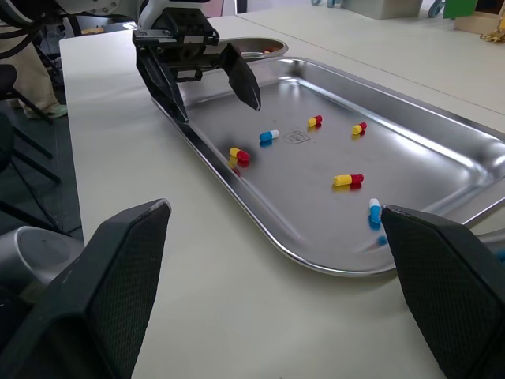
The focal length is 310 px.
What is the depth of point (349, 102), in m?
0.339
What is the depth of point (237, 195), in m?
0.191
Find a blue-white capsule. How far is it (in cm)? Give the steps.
Position in the image: (374, 203)
Opposite edges: (375, 199), (375, 223)
Apparent size = 223 - 199 = 24 px
True size ~ 1.6 cm
Depth = focal length * true size / apparent size = 310 * 1.6 / 24 = 20.7 cm
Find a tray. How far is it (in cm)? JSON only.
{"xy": [427, 159], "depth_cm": 25.1}
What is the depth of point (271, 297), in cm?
16.2
